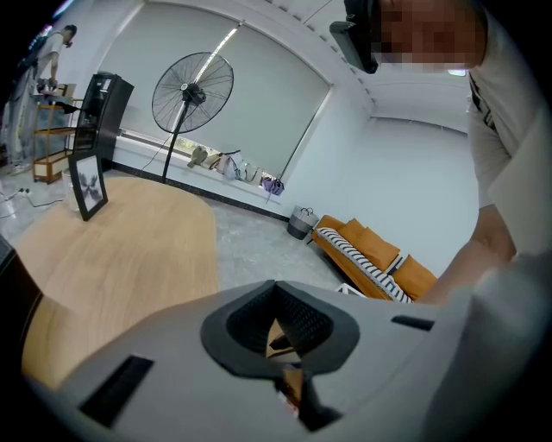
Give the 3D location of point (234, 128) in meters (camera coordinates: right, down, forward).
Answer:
(-0.516, -1.240, 1.578)

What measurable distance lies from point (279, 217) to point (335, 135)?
178.8 cm

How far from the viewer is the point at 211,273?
0.892 ft

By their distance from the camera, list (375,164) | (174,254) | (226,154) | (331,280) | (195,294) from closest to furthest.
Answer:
(195,294) < (174,254) < (331,280) < (226,154) < (375,164)

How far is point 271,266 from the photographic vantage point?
113.7 centimetres

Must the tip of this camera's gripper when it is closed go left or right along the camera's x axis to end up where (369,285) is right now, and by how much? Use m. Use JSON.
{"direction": "right", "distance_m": 1.056}

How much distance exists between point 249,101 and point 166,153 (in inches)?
51.64

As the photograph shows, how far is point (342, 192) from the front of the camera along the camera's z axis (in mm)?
2326

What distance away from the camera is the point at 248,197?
1962mm

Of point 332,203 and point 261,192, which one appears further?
point 332,203

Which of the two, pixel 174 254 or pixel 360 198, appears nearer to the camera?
pixel 174 254

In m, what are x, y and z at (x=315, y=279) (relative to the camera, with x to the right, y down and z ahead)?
(0.454, 0.644, 1.241)

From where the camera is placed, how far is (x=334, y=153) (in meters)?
2.09

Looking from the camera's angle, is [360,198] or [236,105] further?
[360,198]

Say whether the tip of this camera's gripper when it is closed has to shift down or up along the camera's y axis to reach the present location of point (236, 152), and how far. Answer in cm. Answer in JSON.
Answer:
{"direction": "up", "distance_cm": 92.2}

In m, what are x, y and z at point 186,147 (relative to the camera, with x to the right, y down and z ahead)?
(-1.171, -0.972, 1.498)

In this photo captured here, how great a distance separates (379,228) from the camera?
1.67m

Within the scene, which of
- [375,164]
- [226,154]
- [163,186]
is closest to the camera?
[163,186]

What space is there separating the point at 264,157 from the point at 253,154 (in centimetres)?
18.9

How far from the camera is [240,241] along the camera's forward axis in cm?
125.1

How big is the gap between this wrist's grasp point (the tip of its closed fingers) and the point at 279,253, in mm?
1326

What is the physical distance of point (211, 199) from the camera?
1.75 m

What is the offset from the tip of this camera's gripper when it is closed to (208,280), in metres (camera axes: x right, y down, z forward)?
(-0.145, 0.083, 0.142)

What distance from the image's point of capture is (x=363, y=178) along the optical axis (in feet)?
6.64

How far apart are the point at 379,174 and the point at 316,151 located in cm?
116.5

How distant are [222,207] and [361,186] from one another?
7.650 ft

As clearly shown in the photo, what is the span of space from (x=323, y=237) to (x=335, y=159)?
4.970 ft
